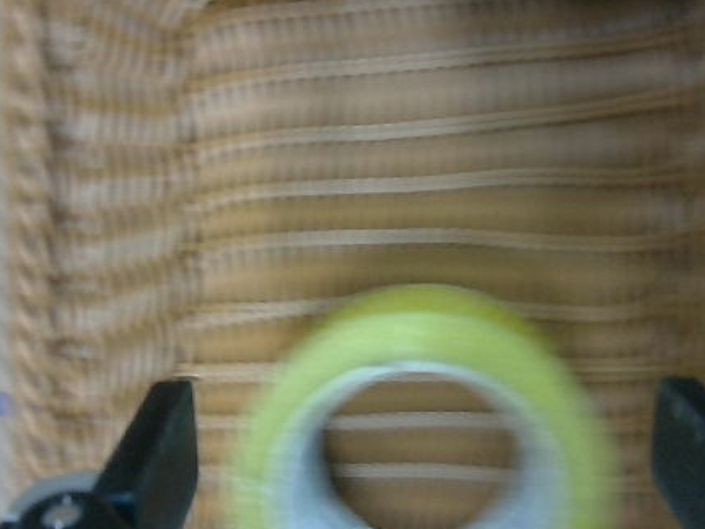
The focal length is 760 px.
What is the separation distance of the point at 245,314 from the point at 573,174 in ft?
0.422

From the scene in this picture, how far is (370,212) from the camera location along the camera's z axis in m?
0.273

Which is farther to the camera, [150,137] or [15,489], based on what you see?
[150,137]

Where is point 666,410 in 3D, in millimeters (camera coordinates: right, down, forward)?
(57, 27, 139)

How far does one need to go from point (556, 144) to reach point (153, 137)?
14.1 centimetres

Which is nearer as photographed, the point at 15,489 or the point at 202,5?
the point at 15,489

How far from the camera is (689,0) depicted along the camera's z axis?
9.83 inches

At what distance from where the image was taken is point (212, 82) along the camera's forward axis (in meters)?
0.274

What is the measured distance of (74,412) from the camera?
245 mm

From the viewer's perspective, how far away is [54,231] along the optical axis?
0.766ft

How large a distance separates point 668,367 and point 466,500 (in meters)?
0.087

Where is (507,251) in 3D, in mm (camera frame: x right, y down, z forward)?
(55, -5, 269)

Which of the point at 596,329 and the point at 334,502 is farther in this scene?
the point at 334,502

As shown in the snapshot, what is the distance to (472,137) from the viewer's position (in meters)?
0.265

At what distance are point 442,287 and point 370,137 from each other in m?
0.059

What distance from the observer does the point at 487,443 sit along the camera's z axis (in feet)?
0.925

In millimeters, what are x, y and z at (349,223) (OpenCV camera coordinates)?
(-1, -15, 275)

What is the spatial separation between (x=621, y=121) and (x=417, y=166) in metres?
0.072

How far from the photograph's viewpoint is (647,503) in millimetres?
274

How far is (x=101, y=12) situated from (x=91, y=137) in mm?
40

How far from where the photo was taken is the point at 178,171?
27.7 centimetres

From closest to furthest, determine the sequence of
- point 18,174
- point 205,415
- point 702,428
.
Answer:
point 702,428, point 18,174, point 205,415

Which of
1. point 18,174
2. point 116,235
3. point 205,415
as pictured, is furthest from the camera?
point 205,415
